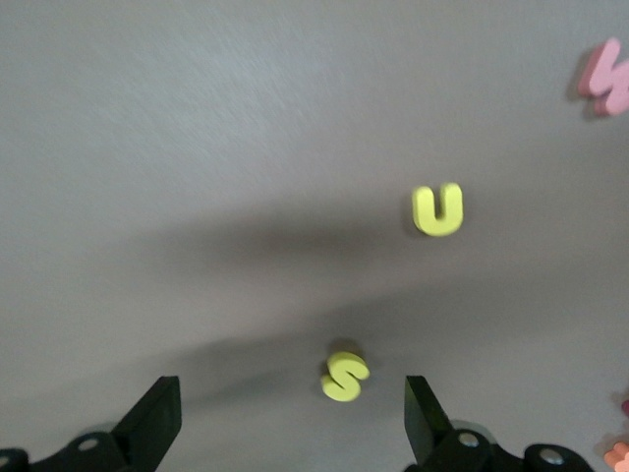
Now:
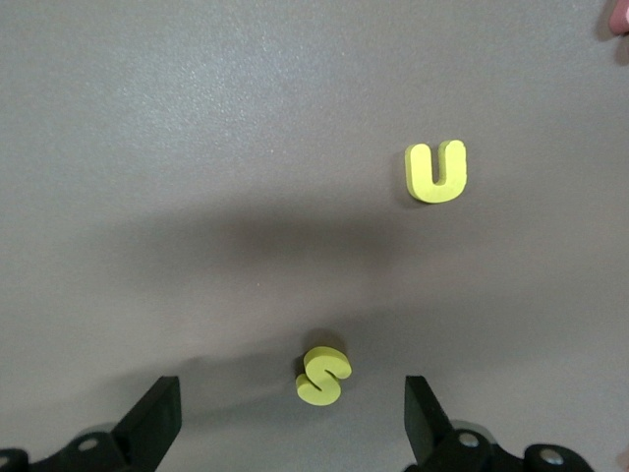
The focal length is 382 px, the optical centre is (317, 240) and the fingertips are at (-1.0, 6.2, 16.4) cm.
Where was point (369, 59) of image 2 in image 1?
[381, 118]
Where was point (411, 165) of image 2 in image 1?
[417, 205]
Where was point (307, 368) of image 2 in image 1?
[331, 369]
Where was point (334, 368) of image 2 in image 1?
[354, 370]
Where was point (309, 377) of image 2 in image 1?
[333, 377]
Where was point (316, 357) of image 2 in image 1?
[339, 361]
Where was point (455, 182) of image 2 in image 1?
[454, 219]
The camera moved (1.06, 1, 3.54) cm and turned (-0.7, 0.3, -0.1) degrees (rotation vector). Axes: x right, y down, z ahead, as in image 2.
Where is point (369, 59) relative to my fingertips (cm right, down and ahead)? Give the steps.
In image 1: (381, 118)
Lens distortion: small
With the camera's turn undone = (381, 118) rotated by (0.7, -0.3, 0.1) degrees = (379, 113)
Shift in y = 113 - 59 = 54 px
Pixels from centre = 113 - 240 = -127 px
Depth = (focal length × move down - pixels from centre × move ahead) / shift = (382 × 1 - (-127) × 3.54) / 54 = (382 - (-449.58)) / 54 = 831.58 / 54 = 15.4 cm
Right of the camera = (x - centre x) × depth / focal length = (369 - 317) × 15.4 / 382 = 2.1 cm
Down from the camera = (y - centre y) × depth / focal length = (59 - 240) × 15.4 / 382 = -7.3 cm
From the fingertips = (right, down, depth) - fingertips = (2.1, -7.3, 15.4) - (-1.0, 6.2, 16.4) = (3.1, -13.5, -1.0) cm
Would closing now pinch that exact spot? no
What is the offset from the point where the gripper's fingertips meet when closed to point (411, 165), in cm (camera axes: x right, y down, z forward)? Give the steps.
In image 1: (417, 205)
Lens distortion: small
With the camera's turn undone = (417, 205) rotated by (0.7, -0.3, 0.1) degrees = (415, 201)
Shift in y = 201 - 165 = 36 px
Pixels from centre = 201 - 240 = -39 px
Depth = (focal length × move down - pixels from centre × move ahead) / shift = (382 × 1 - (-39) × 3.54) / 36 = (382 - (-138.06)) / 36 = 520.06 / 36 = 14.4 cm
Right of the camera = (x - centre x) × depth / focal length = (411 - 317) × 14.4 / 382 = 3.5 cm
Down from the camera = (y - centre y) × depth / focal length = (165 - 240) × 14.4 / 382 = -2.8 cm
From the fingertips = (right, down, depth) - fingertips = (3.5, -2.8, 14.4) - (-1.0, 6.2, 16.4) = (4.5, -9.0, -2.0) cm
Would closing now pinch that exact spot? no
